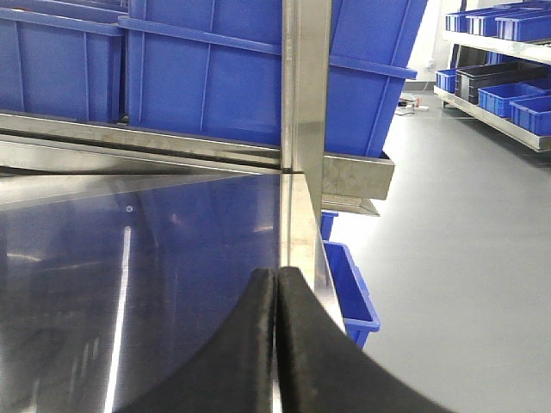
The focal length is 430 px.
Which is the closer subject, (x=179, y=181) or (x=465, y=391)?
(x=179, y=181)

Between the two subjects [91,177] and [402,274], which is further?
[402,274]

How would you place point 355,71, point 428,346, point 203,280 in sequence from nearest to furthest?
point 203,280
point 355,71
point 428,346

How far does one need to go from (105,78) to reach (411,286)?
4.555 feet

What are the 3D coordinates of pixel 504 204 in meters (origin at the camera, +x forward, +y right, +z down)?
(2.348, 1.246, 0.055)

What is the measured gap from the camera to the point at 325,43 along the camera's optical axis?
1.925 ft

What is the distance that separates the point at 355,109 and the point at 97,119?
43.1 centimetres

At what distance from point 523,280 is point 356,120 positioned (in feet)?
4.53

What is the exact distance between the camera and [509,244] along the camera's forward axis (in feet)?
6.44

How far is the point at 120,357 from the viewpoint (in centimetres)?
30.0

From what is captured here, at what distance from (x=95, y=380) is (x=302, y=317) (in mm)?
247

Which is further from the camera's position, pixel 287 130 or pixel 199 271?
pixel 287 130

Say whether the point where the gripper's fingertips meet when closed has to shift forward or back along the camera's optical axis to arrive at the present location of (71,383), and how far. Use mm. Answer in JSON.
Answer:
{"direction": "forward", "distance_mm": 158}

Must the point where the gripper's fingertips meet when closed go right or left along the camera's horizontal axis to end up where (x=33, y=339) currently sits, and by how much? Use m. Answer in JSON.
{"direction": "left", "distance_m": 0.178}

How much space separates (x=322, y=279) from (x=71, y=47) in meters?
0.54

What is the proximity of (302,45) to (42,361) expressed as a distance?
0.48 metres

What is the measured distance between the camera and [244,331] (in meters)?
0.08

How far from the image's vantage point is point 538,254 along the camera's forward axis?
189.5 cm

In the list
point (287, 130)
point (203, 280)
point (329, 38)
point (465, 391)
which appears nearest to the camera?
point (203, 280)

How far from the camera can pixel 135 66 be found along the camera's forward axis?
0.68 meters

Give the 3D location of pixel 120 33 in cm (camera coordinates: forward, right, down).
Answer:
(65.8, -23.7, -24.7)

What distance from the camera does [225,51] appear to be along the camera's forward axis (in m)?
0.68

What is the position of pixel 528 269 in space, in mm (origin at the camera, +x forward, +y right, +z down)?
(1785, 1046, 313)

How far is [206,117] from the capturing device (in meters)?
0.72

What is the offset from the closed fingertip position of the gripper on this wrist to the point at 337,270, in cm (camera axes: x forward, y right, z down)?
(109.8, 17.5, 18.9)

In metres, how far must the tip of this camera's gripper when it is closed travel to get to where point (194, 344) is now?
0.22

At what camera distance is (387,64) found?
2.295 ft
